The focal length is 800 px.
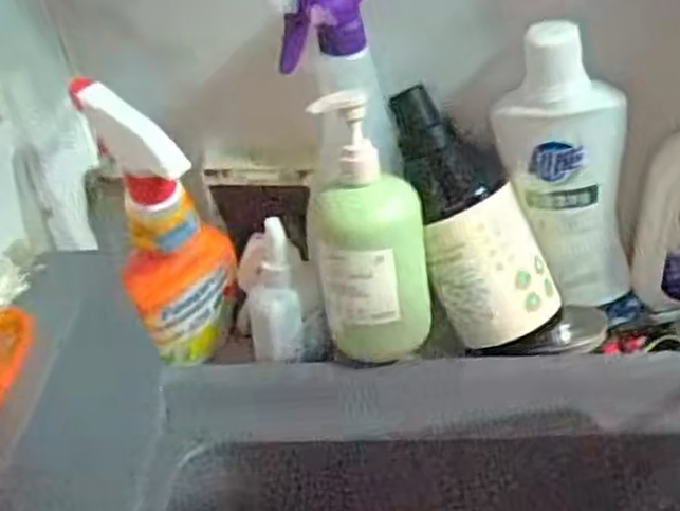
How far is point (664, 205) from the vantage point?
0.599 meters

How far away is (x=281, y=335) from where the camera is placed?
2.004ft

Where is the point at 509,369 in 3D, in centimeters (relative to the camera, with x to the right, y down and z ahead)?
(12.3, 8.3, 57.4)

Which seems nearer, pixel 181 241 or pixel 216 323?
pixel 181 241

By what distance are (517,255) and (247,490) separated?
0.263 m

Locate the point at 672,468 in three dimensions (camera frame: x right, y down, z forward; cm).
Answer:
(23.9, 15.3, 55.5)

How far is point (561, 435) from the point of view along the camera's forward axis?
1.810ft

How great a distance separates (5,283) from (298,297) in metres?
0.195

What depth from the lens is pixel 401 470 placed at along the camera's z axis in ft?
1.896

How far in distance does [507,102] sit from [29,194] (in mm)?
343

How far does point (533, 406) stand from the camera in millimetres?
559

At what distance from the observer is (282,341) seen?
2.008ft

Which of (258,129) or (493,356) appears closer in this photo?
(493,356)

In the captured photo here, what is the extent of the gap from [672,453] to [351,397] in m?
0.233

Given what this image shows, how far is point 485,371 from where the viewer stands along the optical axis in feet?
1.893

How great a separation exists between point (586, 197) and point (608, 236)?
0.044 metres

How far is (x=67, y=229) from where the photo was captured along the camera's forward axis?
2.088ft

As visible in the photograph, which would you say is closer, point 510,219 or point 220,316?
point 510,219

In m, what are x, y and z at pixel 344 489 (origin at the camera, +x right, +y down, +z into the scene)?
(0.003, 0.173, 0.589)

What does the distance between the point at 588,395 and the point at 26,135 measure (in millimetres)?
431

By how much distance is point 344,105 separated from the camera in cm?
52.3
